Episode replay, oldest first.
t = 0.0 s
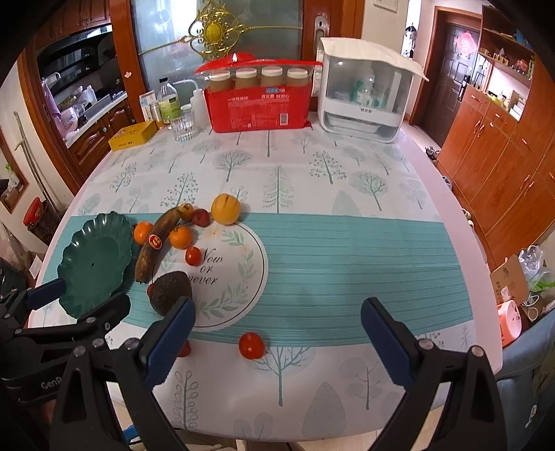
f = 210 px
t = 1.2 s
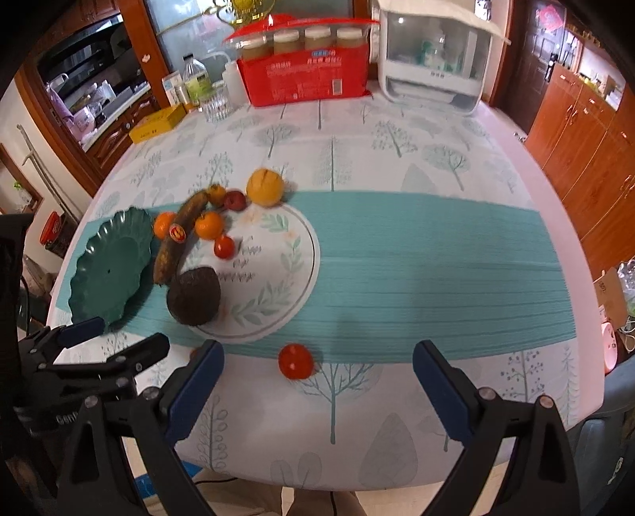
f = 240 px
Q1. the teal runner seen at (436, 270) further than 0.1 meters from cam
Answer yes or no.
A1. Yes

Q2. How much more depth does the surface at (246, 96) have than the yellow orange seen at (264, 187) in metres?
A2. 0.232 meters

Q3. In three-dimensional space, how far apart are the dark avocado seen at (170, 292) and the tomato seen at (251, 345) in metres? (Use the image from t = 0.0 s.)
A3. 0.124 meters

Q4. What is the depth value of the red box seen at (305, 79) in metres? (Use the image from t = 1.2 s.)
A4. 0.419 meters

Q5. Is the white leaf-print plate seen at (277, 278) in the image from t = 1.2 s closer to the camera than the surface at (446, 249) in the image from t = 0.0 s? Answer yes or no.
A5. Yes

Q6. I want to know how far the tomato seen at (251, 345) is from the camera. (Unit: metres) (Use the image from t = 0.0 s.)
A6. 0.235 meters

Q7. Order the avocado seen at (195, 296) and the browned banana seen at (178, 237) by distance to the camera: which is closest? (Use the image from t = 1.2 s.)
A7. The avocado

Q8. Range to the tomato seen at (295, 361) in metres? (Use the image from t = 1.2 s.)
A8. 0.210 meters

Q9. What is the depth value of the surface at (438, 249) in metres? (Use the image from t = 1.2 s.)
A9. 0.277 meters

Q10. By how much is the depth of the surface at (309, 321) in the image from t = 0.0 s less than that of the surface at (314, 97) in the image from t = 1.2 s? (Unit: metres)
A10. 0.188 meters

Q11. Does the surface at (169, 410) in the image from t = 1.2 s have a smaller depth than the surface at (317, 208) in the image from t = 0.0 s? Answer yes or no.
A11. Yes

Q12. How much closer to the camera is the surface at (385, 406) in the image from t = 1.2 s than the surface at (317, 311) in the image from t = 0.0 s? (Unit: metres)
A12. 0.080 meters

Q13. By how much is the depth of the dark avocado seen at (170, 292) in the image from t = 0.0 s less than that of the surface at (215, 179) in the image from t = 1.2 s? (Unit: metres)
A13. 0.127 meters

